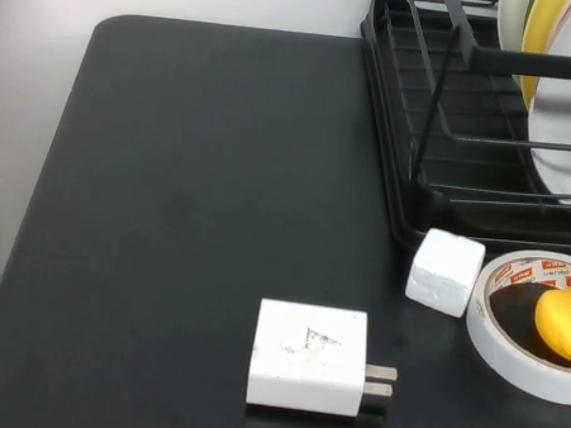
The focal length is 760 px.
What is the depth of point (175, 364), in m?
0.378
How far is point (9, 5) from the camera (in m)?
0.700
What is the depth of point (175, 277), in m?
0.425
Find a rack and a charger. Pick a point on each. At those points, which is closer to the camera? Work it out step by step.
Rack: at (460, 174), depth: about 53.0 cm
Charger: at (308, 361), depth: about 35.0 cm
Comparison: 35.0 < 53.0
Closer to the camera: charger
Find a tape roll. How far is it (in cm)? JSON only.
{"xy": [552, 383], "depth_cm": 38.2}
